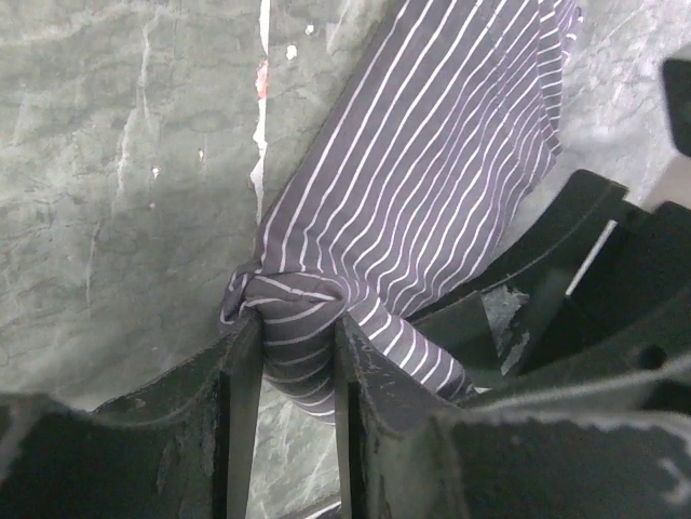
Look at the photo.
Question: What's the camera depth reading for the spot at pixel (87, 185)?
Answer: 11.3 cm

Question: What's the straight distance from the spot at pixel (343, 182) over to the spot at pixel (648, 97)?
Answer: 22.7 cm

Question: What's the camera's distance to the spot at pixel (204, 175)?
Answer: 13.2 cm

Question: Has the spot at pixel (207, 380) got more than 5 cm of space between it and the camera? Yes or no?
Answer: yes

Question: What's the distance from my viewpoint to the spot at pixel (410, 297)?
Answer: 18.5 cm

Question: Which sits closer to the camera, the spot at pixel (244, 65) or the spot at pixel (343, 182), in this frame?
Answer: the spot at pixel (244, 65)

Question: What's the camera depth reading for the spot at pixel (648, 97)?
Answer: 28.1 cm

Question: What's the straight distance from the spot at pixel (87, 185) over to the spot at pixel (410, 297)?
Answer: 12.0 cm

